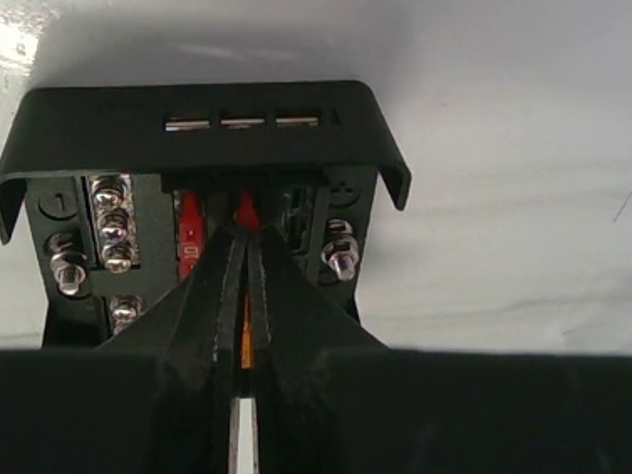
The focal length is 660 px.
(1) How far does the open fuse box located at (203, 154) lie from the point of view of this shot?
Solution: Roughly 5.5 in from the viewpoint.
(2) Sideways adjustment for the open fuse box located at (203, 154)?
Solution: About 0.2 in to the left, I think.
